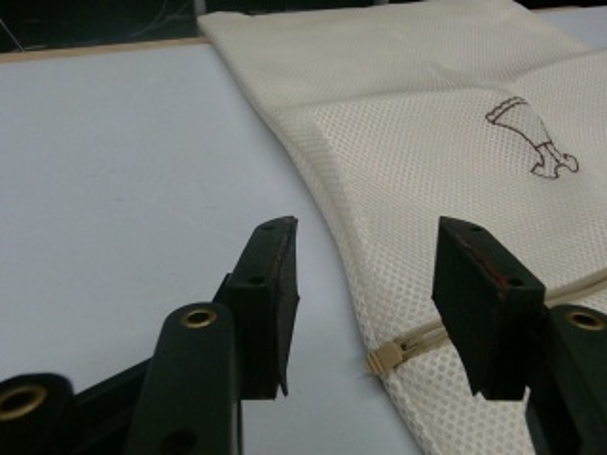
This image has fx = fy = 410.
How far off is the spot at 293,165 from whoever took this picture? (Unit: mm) 271 millimeters
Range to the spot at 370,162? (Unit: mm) 259 millimeters
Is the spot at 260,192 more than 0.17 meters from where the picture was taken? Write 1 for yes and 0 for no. 1
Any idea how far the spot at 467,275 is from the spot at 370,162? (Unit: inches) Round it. 7 inches
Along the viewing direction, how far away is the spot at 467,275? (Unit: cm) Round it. 8 centimeters
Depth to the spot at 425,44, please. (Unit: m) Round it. 0.39 meters
